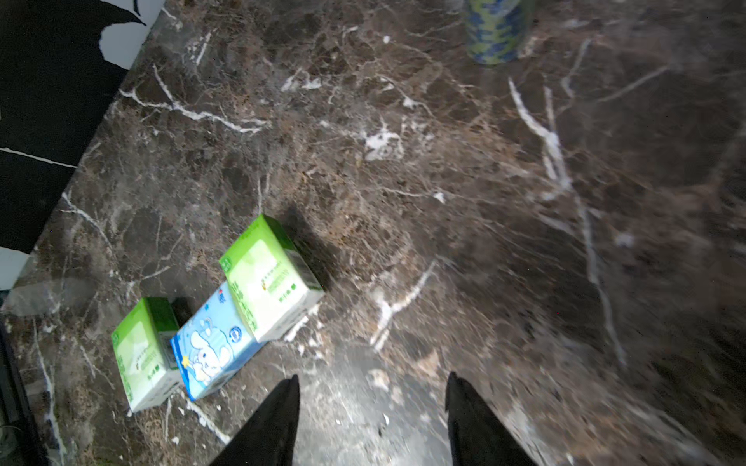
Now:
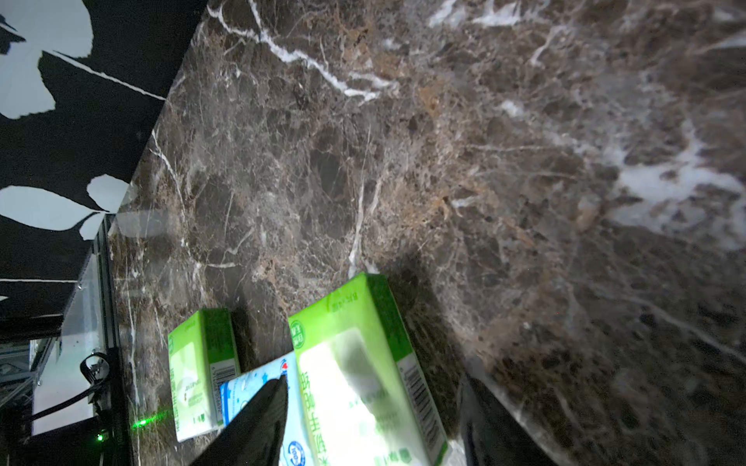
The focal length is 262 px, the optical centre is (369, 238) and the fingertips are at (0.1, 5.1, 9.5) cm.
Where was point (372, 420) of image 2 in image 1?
[274, 281]
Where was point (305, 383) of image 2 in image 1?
[235, 288]
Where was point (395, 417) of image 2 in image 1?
[286, 271]
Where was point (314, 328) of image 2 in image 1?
[236, 252]
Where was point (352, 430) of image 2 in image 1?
[265, 294]
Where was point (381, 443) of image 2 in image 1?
[281, 287]
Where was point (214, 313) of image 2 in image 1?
[156, 299]
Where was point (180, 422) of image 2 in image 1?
[134, 391]
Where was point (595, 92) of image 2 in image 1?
[352, 111]
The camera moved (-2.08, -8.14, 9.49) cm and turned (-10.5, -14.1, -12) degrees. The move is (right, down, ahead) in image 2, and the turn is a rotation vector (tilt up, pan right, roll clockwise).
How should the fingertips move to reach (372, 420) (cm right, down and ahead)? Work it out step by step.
In image 1: (274, 281)
Lens distortion: small
Corrected for the turn = (274, 281) rotated by (10.5, 14.1, 12) degrees = (341, 219)
Parallax in y = 219 − 420 = -201 px
Pixels from centre = 219 − 238 = -19 px
Depth = (focal length × move down − pixels from centre × move ahead) / parallax = (262 × (-8.14) − (-19) × 9.49) / (-201) = (-2132.68 − (-180.31)) / (-201) = -1952.37 / (-201) = 9.7 cm
Right of the camera ≈ 0.1 cm
Down from the camera ≈ 6.2 cm
Offset = (right, down, depth) − fingertips = (0.1, 6.2, 9.7) − (0.1, 5.1, 9.5) = (0.0, 1.1, 0.2) cm
Between the fingers? maybe
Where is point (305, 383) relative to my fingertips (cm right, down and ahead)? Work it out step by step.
In image 1: (235, 288)
Lens distortion: small
Corrected for the turn = (235, 288) rotated by (10.5, 14.1, 12) degrees = (307, 218)
Parallax in y = 218 − 383 = -165 px
Pixels from centre = 218 − 238 = -20 px
Depth = (focal length × move down − pixels from centre × move ahead) / parallax = (262 × (-8.14) − (-20) × 9.49) / (-165) = (-2132.68 − (-189.8)) / (-165) = -1942.88 / (-165) = 11.8 cm
Right of the camera ≈ -2.9 cm
Down from the camera ≈ 6.0 cm
Offset = (right, down, depth) − fingertips = (-2.9, 6.0, 11.8) − (0.1, 5.1, 9.5) = (-3.0, 0.9, 2.3) cm
Between the fingers? no
